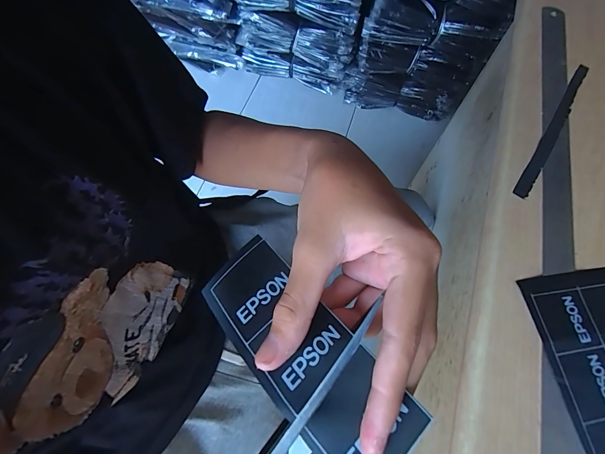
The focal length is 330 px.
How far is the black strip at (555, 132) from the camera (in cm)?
33.5
